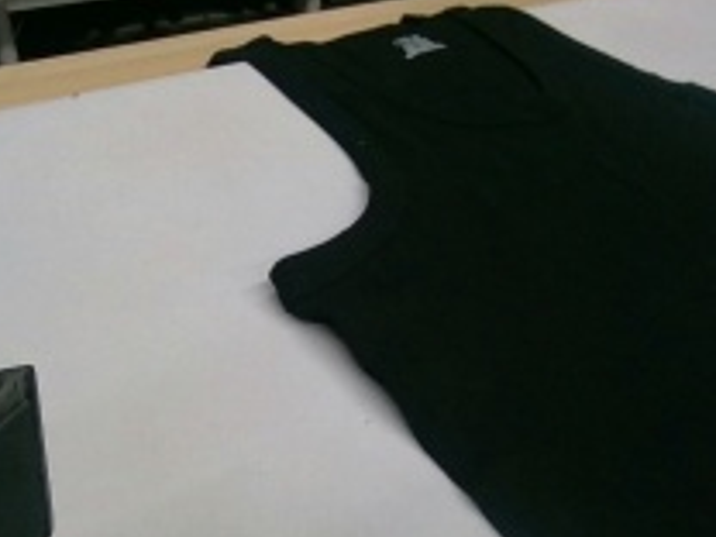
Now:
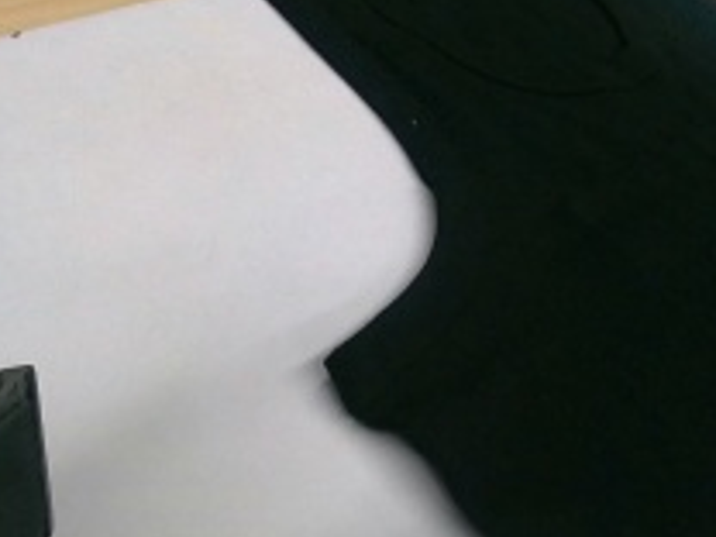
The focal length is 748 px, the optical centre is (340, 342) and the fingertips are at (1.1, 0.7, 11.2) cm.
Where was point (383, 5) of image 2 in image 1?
[350, 74]
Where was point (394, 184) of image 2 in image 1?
[341, 178]
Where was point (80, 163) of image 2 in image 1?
[110, 168]
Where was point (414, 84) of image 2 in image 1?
[366, 120]
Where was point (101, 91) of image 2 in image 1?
[131, 126]
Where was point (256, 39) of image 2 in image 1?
[250, 95]
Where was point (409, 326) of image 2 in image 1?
[337, 256]
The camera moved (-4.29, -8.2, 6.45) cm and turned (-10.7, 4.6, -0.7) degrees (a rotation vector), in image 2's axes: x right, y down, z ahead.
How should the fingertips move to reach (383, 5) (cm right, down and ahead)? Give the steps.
Same point in image 1: (350, 74)
Lens distortion: small
With the camera's turn undone = (350, 74) rotated by (10.7, -4.6, 0.7) degrees = (292, -98)
Parallax in y = -98 - 5 = -103 px
Pixels from centre = -98 - 342 = -440 px
Depth = (focal length · move down - pixels from centre · move ahead) / parallax = (748 · (-8.2) - (-440) · 6.45) / (-103) = (-6133.6 - (-2838)) / (-103) = -3295.6 / (-103) = 32.0 cm
Right of the camera = (x - centre x) · depth / focal length = (383 - 340) · 32.0 / 748 = 1.8 cm
Down from the camera = (y - centre y) · depth / focal length = (5 - 342) · 32.0 / 748 = -14.4 cm
From the fingertips = (right, down, depth) - fingertips = (1.8, -14.4, 32.0) - (1.1, 0.7, 11.2) = (0.7, -15.1, 20.8) cm
Between the fingers? no
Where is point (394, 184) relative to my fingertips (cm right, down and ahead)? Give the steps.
Same point in image 1: (341, 178)
Lens distortion: small
With the camera's turn undone = (341, 178) rotated by (10.7, -4.6, 0.7) degrees = (282, 22)
Parallax in y = 22 - 184 = -162 px
Pixels from centre = 22 - 342 = -320 px
Depth = (focal length · move down - pixels from centre · move ahead) / parallax = (748 · (-8.2) - (-320) · 6.45) / (-162) = (-6133.6 - (-2064)) / (-162) = -4069.6 / (-162) = 25.1 cm
Right of the camera = (x - centre x) · depth / focal length = (394 - 340) · 25.1 / 748 = 1.8 cm
Down from the camera = (y - centre y) · depth / focal length = (184 - 342) · 25.1 / 748 = -5.3 cm
From the fingertips = (right, down, depth) - fingertips = (1.8, -5.3, 25.1) - (1.1, 0.7, 11.2) = (0.7, -6.0, 13.9) cm
Between the fingers? no
